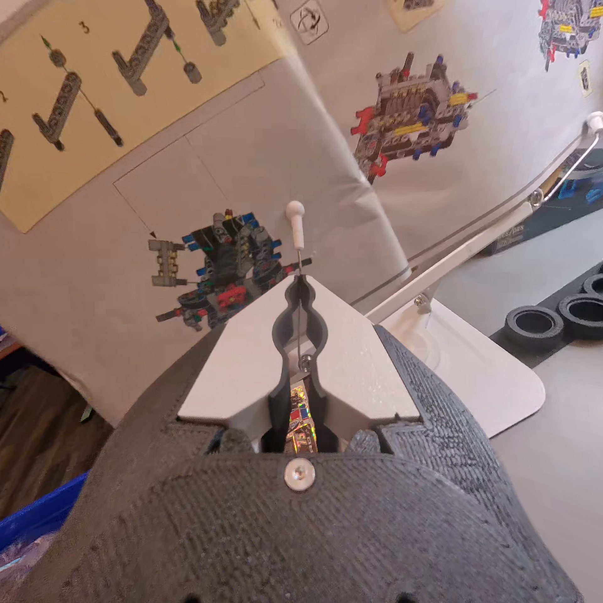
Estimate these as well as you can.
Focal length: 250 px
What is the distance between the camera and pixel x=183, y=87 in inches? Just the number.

4.8

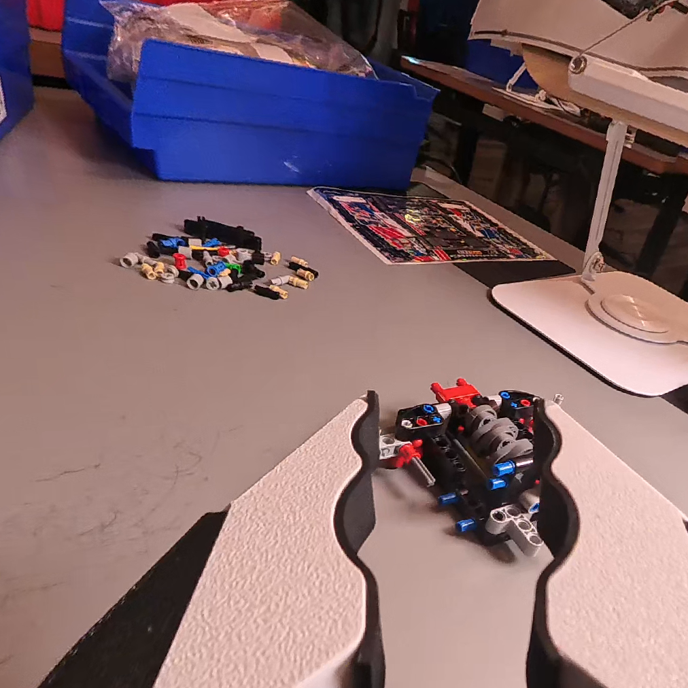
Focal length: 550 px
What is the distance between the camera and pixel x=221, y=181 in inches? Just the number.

22.5

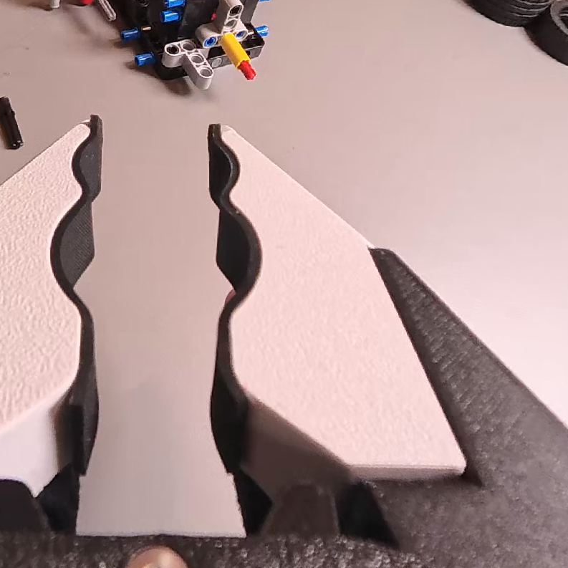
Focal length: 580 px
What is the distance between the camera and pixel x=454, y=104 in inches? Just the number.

11.8

